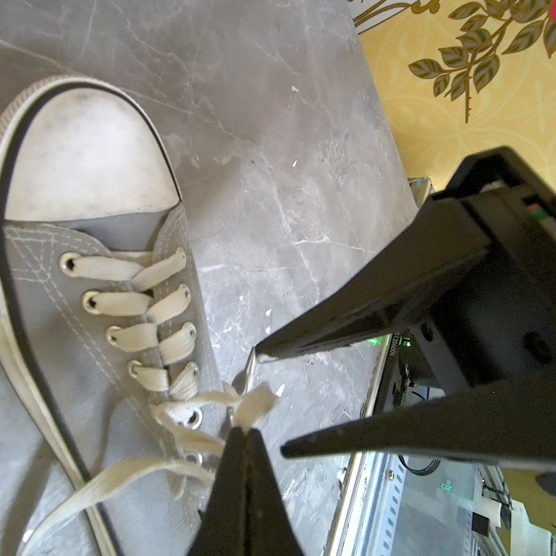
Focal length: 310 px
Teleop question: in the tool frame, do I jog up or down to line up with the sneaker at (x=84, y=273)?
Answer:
Up.
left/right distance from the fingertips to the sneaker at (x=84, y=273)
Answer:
Left 0.059 m.
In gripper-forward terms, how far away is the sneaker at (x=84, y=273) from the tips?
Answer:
About 0.042 m.
